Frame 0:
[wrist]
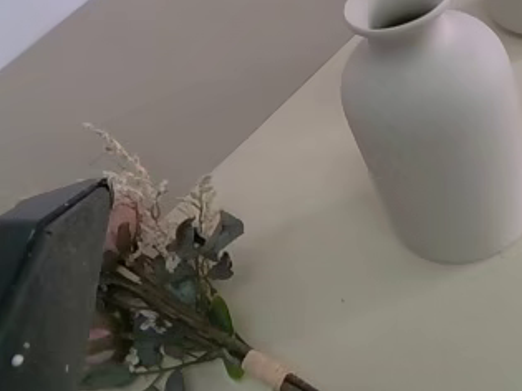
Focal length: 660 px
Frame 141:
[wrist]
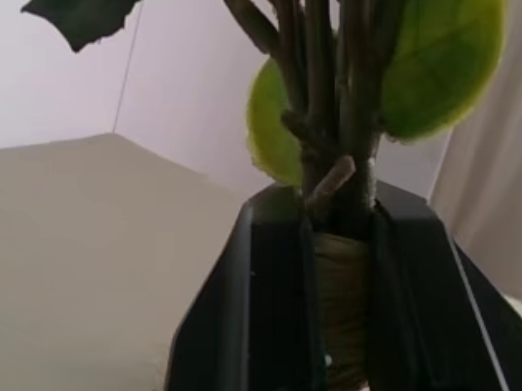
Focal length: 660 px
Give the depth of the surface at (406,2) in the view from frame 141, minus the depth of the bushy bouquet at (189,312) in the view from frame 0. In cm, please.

-26.8

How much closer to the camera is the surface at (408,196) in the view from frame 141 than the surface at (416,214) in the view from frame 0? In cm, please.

22.4

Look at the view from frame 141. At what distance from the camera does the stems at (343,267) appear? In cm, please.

8.8

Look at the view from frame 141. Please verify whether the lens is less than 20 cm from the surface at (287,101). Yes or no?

yes

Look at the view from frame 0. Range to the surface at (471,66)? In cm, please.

26.6

